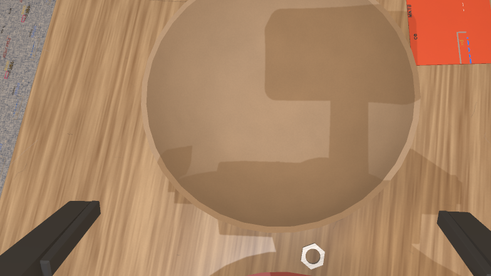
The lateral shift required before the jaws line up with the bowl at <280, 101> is 0.6 cm right.
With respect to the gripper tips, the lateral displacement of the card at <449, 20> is 11.8 cm right.
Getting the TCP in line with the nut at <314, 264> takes 2.6 cm right and 8.7 cm down.
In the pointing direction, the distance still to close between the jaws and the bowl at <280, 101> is 14.4 cm.
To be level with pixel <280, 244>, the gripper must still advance 10.1 cm.
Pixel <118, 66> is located 19.6 cm from the end effector's fingertips.
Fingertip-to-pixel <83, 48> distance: 21.9 cm.
